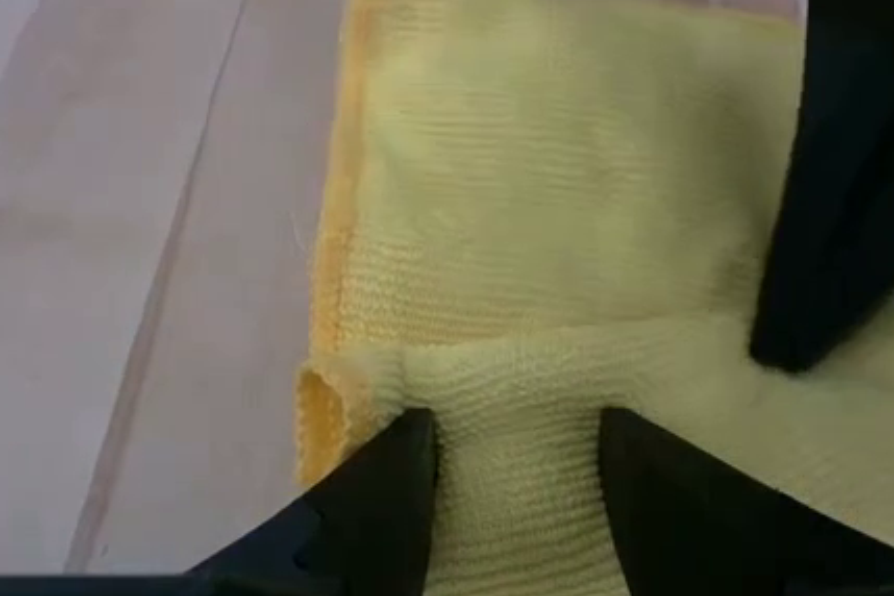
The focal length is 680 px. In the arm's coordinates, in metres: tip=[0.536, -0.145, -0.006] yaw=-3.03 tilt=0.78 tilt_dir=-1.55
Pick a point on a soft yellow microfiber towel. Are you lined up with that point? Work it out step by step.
Soft yellow microfiber towel: at (611, 213)
Going straight down, the gripper lands at: (509, 441)
Gap right in the image ≈ 0.020 m
Gap up in the image ≈ 0.042 m
Image right, in the arm's axes = (cos(yaw), sin(yaw)) = (cos(-3.03), sin(-3.03)) = (-0.994, -0.111)
Image up, in the arm's axes = (-sin(yaw), cos(yaw)) = (0.111, -0.994)
Move = gap right × image right + gap up × image up = 0.020 × (-0.994, -0.111) + 0.042 × (0.111, -0.994) = (-0.015, -0.044) m
Goal = tip + move = (0.536, -0.145) + (-0.015, -0.044) = (0.521, -0.189) m
Length of the move = √((-0.015)² + (-0.044)²) = 0.046 m
Lined up (within 0.02 m)? 0.046 ≥ 0.02, so no
